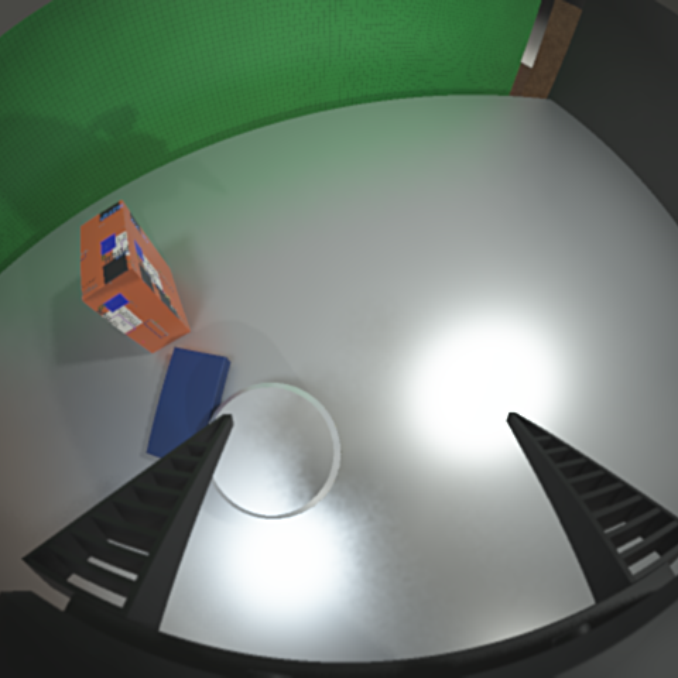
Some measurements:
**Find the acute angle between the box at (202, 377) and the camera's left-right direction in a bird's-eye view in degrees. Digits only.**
81

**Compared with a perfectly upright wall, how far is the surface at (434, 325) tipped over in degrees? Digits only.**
90

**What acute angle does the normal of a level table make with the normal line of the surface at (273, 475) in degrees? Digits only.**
0

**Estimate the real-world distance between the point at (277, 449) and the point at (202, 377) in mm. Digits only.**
81

